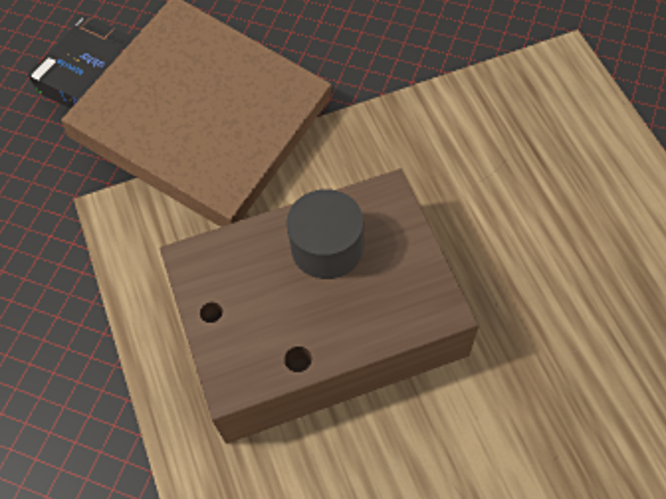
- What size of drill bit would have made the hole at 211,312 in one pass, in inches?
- 0.4 inches.
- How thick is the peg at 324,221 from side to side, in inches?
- 1.3 inches.
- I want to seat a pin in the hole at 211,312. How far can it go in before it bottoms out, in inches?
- 0.5 inches.
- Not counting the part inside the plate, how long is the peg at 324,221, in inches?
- 0.9 inches.
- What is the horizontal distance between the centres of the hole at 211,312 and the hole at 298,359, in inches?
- 1.7 inches.
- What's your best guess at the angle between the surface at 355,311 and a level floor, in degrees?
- 0°.
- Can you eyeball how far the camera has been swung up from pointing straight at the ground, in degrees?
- 30°.
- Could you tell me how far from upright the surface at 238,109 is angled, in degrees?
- 80°.
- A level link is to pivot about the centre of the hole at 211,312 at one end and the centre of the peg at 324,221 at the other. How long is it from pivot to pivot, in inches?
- 2.3 inches.
